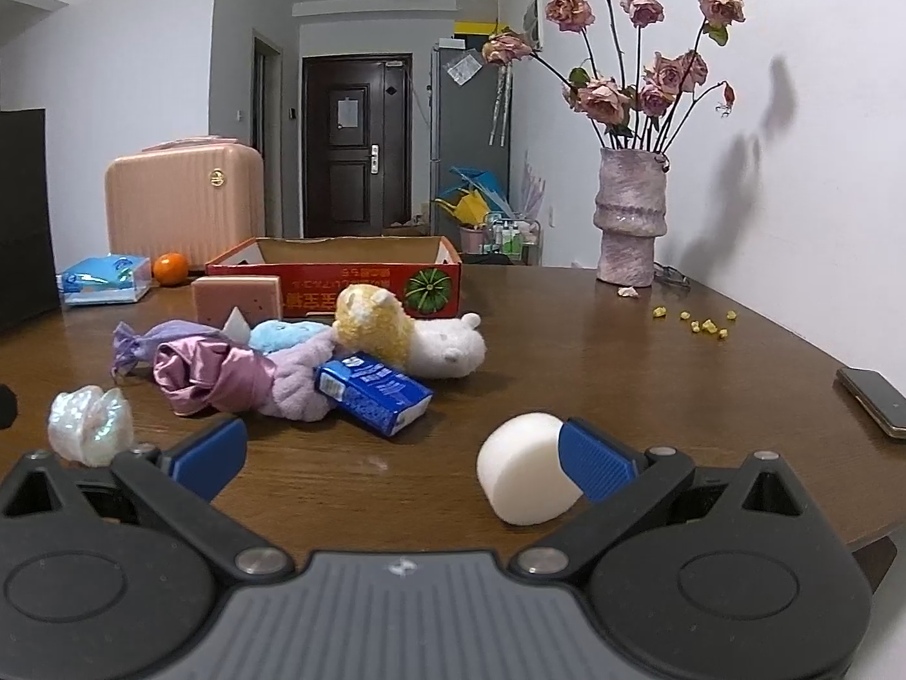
Q1. To push the blue tissue pack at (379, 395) closer to the white foam cylinder at (523, 480), which way in the camera image should the gripper shove it, left or right?
A1. right

Q2. Should a rope on the pink suitcase at (189, 197) be pulled leftwards to centre it in the frame?
A2. no

Q3. Which way should the wrist shift in the image, left or right, to go from hovering above the blue plush to hovering above the white foam cylinder at (523, 480)?
A3. right

Q4. To find the blue plush in a copy of this photo flipped top-to-bottom, should you look on the left or right?
A4. left

